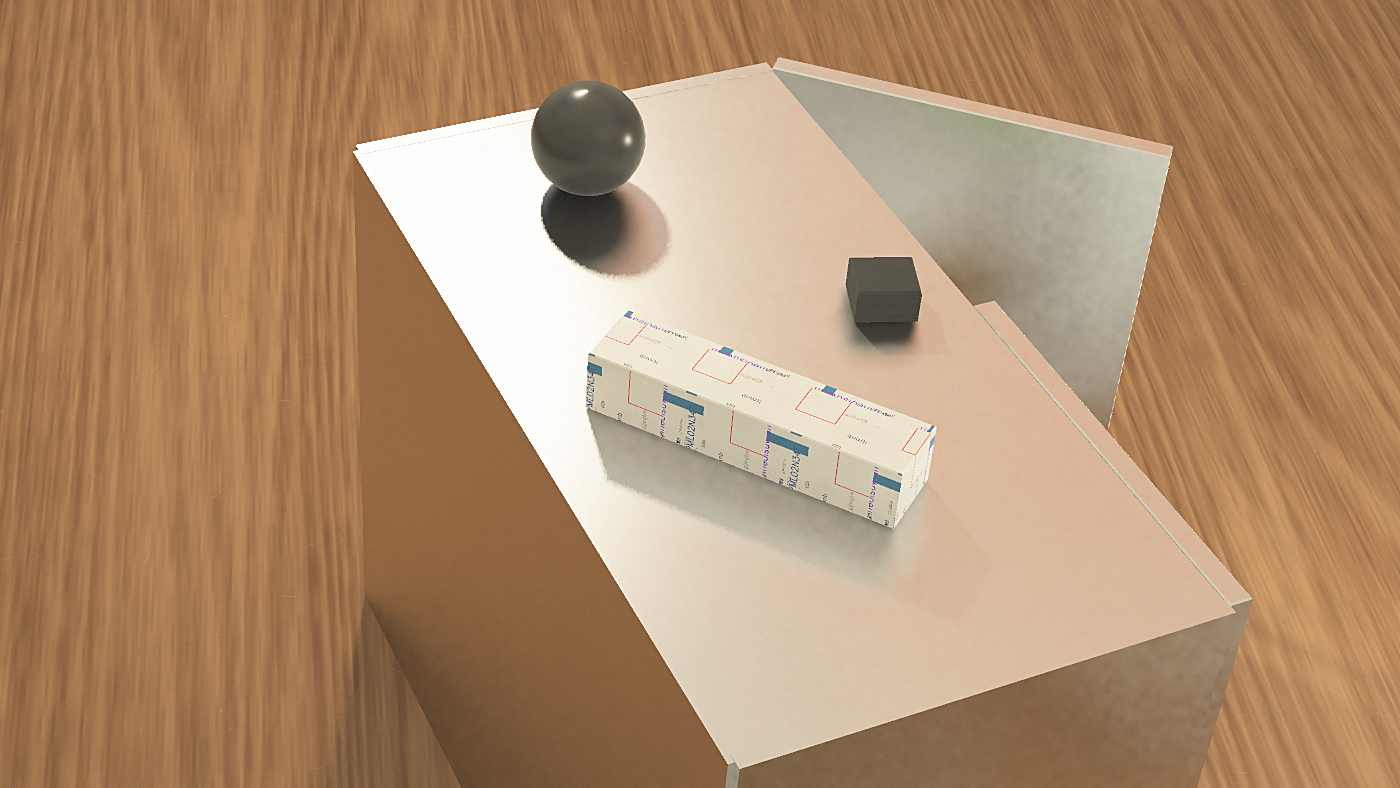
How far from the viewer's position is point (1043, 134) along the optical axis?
5.097ft

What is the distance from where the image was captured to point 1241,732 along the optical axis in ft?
5.51

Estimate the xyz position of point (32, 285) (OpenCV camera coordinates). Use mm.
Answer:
(-522, -85, 1957)

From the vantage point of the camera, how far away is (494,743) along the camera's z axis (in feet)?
4.92

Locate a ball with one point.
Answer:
(588, 138)

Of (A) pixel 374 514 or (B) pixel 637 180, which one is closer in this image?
(B) pixel 637 180

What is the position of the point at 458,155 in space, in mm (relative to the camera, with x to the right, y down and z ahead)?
(-143, -142, 1487)

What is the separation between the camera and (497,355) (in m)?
1.35

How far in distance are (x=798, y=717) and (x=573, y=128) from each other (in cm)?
41.2

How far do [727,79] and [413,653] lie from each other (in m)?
0.42

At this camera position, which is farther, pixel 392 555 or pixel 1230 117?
pixel 1230 117

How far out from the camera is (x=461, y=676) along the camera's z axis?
1.53m

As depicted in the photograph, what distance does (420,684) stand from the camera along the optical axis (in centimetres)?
163.5

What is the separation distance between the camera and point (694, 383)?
4.207ft

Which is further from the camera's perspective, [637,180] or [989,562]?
[637,180]

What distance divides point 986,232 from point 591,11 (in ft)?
2.63

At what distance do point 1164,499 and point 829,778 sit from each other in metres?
0.25

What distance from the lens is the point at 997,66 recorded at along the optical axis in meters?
2.29
